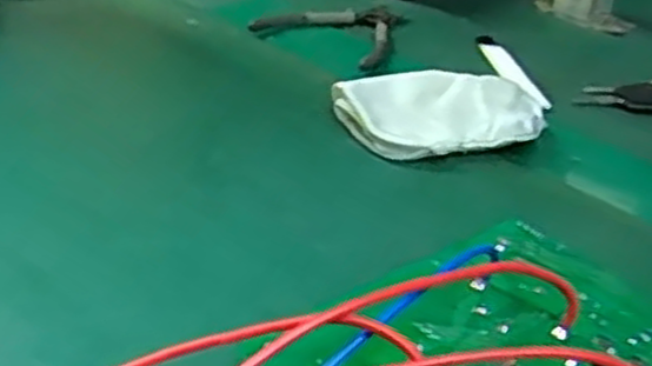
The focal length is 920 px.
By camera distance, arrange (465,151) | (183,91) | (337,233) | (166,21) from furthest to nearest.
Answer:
(166,21) → (183,91) → (465,151) → (337,233)

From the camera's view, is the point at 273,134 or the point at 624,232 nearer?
the point at 624,232

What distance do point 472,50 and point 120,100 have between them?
11.77 inches

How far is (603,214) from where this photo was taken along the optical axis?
0.53 metres

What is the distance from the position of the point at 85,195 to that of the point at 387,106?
19.8cm

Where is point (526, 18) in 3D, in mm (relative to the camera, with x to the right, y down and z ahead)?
(175, -144, 802)

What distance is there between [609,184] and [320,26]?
0.927 feet

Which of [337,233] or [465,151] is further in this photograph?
[465,151]

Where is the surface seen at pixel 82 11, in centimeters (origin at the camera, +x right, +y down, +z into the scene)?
(-19.5, -13.8, 73.7)

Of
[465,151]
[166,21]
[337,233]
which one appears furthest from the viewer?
[166,21]

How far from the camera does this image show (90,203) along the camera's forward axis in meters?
0.51

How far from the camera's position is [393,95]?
2.018 feet

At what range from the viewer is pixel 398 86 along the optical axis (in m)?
0.62

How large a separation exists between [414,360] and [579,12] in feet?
1.99

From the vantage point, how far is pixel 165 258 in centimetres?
47.1

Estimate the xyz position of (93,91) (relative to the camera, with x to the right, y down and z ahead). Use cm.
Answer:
(-16.0, -6.3, 63.2)

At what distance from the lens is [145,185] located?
52.6 cm

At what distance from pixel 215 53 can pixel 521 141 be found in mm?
234

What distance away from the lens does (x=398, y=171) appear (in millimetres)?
556

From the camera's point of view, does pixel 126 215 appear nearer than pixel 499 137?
Yes

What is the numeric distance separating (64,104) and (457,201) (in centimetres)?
27.0

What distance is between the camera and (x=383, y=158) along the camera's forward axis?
0.56 m

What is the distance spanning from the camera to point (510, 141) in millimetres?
581
